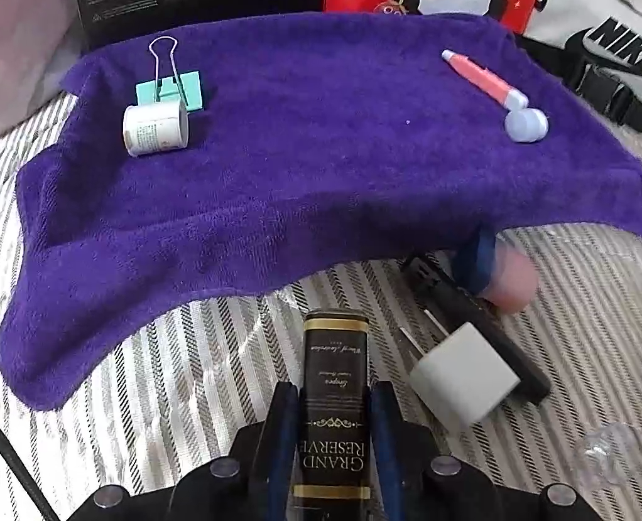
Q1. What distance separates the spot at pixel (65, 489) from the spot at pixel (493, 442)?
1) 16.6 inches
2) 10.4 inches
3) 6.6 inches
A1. 3)

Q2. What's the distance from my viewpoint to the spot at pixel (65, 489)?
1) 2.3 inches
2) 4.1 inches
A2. 2)

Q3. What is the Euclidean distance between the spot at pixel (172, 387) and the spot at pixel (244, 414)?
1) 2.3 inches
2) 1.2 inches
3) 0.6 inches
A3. 2)

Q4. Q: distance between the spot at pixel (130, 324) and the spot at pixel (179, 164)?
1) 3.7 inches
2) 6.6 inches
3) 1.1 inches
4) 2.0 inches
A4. 1)

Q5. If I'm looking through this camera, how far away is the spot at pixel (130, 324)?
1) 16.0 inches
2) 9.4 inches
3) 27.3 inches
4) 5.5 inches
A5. 4)

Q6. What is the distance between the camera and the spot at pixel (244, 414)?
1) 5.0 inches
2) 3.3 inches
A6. 1)

